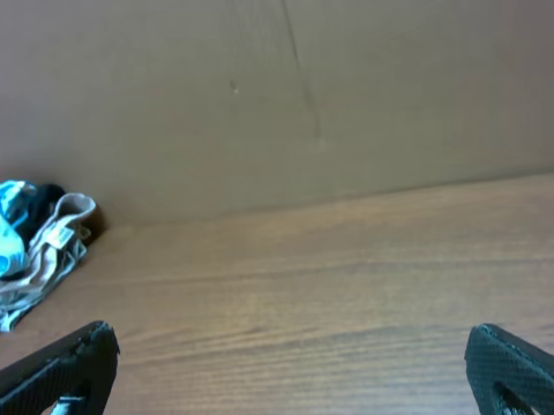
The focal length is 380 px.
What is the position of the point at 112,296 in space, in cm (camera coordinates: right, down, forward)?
(-26.0, 14.2, 60.2)

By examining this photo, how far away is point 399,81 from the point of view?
0.487 meters

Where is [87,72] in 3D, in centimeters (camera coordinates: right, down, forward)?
(-28.2, -20.2, 56.4)

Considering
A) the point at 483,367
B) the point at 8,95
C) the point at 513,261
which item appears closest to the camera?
the point at 483,367

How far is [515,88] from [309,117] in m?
0.271

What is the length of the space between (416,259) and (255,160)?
0.292 m

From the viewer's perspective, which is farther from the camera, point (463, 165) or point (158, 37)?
point (463, 165)

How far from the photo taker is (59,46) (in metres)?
0.544

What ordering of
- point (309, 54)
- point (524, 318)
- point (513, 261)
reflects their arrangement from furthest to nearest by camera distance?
point (309, 54)
point (513, 261)
point (524, 318)

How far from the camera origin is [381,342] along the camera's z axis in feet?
1.301

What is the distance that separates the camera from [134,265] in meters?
0.657

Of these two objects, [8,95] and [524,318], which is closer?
[524,318]

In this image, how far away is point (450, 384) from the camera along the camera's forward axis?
340 mm

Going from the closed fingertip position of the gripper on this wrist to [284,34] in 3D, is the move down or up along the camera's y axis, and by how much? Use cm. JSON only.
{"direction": "up", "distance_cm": 25.7}

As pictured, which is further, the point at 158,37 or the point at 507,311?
the point at 158,37

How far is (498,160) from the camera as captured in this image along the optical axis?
53.4 cm

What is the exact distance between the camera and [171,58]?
0.525 metres

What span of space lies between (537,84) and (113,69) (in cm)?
57.8

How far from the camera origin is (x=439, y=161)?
55.3 cm

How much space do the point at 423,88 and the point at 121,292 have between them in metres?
0.543

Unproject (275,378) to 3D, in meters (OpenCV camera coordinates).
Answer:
(-0.001, 0.184, 0.401)

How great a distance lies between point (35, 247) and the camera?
0.655 m

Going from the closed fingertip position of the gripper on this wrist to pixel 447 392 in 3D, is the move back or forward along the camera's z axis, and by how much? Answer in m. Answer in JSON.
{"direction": "forward", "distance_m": 0.241}

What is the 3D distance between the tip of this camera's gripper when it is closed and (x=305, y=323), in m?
0.370

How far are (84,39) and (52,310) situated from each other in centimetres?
42.4

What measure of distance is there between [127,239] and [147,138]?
223 millimetres

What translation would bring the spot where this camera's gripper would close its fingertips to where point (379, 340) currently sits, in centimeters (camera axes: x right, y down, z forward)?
(10.7, 10.9, 30.3)
